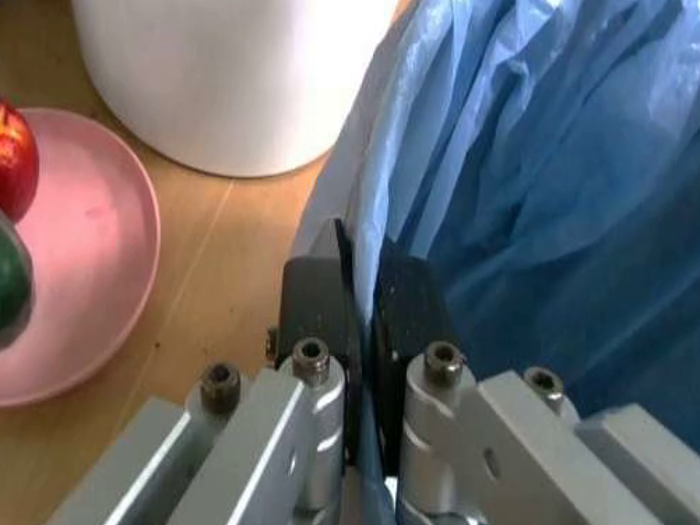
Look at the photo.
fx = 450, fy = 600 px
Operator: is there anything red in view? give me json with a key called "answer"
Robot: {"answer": "yes"}
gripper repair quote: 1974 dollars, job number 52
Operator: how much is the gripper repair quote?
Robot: 1974 dollars
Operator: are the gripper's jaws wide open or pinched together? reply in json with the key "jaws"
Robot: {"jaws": "pinched together"}
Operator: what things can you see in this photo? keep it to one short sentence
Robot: there's a blue plastic bag, a pink plate with a red fruit and a dark green item, a white container and a metal gripper on a wooden surface.
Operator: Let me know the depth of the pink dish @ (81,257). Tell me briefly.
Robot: Roughly 36.6 centimetres.
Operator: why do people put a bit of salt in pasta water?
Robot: it seasons the pasta while it cooks.
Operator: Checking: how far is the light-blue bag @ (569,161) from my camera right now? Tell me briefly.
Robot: Approximately 20.5 centimetres.
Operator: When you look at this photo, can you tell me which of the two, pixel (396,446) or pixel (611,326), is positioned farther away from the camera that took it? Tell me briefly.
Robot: Pixel (611,326), I'd say.
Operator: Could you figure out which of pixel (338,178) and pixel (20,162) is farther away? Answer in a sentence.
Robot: Pixel (20,162) is the more distant one.
